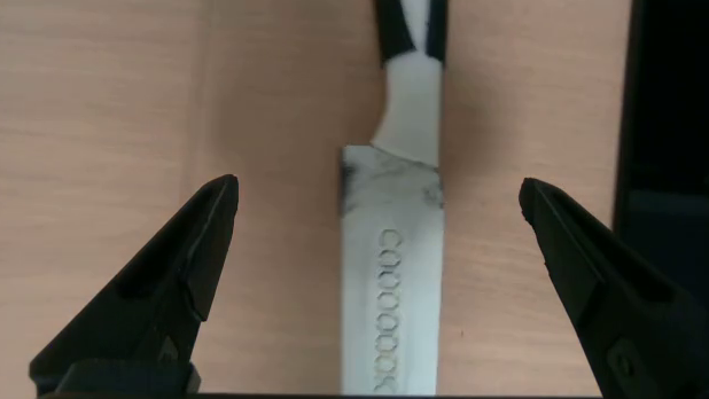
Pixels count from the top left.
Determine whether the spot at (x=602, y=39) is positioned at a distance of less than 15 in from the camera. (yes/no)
Yes.

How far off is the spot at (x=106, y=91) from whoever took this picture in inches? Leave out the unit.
7.4

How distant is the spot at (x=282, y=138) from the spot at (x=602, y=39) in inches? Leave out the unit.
6.7

